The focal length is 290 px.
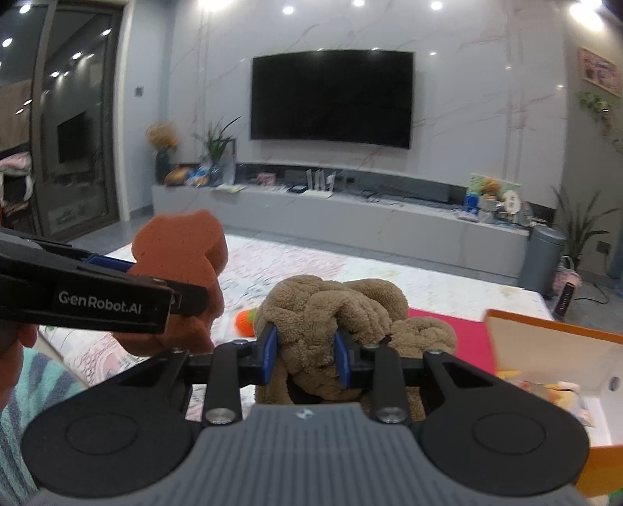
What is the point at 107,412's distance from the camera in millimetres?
50

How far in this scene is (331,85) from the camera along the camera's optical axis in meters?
1.684

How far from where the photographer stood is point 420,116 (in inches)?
64.36

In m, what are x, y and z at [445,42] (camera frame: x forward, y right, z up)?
(1.350, 0.912, 1.460)

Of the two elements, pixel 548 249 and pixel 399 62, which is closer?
pixel 548 249

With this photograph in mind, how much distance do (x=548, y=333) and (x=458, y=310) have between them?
0.234 metres

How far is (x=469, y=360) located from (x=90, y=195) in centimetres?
297.3

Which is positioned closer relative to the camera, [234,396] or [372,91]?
[234,396]

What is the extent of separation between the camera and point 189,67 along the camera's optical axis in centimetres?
205.6

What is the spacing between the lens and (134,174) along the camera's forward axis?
2.362m

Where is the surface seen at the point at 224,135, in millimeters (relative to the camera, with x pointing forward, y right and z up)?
(2196, -677, 1058)

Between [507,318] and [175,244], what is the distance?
0.375 m

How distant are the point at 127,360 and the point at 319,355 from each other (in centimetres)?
37.6

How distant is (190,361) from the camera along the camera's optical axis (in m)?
0.084

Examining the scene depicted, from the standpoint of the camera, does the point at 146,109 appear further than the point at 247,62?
Yes

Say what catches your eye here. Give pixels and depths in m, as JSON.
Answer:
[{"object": "tan knotted plush", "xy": [334, 315], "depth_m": 0.127}, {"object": "orange-walled box", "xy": [545, 331], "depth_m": 0.284}, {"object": "red box", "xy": [472, 338], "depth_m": 0.264}, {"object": "orange knitted toy", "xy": [245, 320], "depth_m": 0.424}]

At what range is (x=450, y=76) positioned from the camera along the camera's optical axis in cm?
144.5

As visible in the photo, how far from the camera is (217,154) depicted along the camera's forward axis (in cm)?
217.5
